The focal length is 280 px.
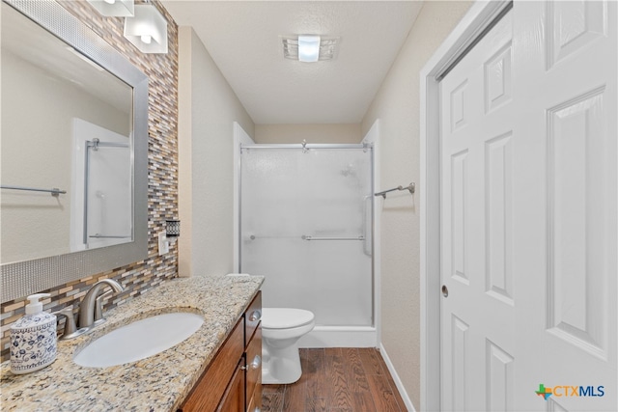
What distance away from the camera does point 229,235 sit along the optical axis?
242cm

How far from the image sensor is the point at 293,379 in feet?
6.62

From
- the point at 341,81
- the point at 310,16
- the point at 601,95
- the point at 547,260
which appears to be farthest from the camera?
the point at 341,81

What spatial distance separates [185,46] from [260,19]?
0.47 m

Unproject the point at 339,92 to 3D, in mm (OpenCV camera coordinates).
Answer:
(283, -1061, 2588)

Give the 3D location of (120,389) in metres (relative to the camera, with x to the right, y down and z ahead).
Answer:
(-0.40, 0.39, 0.60)

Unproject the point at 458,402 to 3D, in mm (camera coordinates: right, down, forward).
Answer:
(674, 890, 1256)

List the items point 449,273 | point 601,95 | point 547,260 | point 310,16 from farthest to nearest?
1. point 310,16
2. point 449,273
3. point 547,260
4. point 601,95

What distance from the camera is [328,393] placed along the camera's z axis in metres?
1.91

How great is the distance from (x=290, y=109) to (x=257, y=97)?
449 millimetres

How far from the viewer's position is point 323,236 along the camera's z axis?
2674 millimetres

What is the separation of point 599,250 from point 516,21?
695 millimetres

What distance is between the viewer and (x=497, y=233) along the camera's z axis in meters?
0.98

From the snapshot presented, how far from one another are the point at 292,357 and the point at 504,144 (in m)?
1.92

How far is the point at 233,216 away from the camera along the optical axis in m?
2.54

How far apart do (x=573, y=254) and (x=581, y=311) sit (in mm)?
131

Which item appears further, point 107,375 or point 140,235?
point 140,235

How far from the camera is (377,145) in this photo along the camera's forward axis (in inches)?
98.7

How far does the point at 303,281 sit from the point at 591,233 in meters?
2.27

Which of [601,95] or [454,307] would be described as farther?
[454,307]

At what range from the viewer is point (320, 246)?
8.79 feet

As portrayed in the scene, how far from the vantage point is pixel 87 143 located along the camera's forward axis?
98 cm

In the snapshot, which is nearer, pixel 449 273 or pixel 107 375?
pixel 107 375
